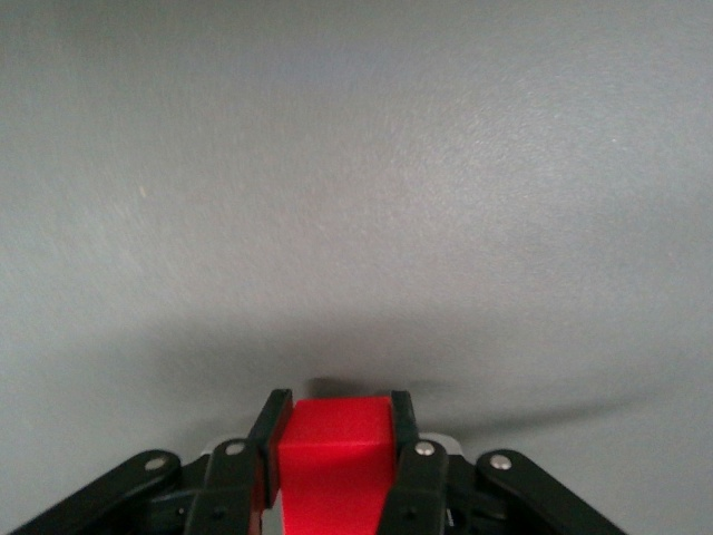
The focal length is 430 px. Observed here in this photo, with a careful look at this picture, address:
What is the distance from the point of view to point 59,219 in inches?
6.43

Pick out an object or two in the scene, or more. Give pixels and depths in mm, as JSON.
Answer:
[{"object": "red cube", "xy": [333, 464], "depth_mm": 126}]

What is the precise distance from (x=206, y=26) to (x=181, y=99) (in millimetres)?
28

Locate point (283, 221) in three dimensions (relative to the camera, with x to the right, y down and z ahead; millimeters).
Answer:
(-28, -18, 160)

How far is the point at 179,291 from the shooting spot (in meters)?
0.163

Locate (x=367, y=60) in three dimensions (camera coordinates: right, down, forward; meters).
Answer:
(0.003, -0.076, 0.156)

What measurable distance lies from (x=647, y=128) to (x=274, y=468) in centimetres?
17.0

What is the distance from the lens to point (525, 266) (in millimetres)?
157

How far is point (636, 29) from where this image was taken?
0.151m

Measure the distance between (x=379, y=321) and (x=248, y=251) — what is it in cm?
5.5

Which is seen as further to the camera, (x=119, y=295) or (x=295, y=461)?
(x=119, y=295)

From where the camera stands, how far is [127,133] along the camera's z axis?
0.160m

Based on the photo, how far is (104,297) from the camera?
0.539ft

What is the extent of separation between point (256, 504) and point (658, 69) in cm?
18.9

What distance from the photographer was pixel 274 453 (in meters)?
0.126

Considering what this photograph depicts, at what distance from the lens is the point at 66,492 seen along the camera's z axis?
0.555ft

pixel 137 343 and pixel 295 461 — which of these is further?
pixel 137 343

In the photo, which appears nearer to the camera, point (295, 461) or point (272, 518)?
point (295, 461)
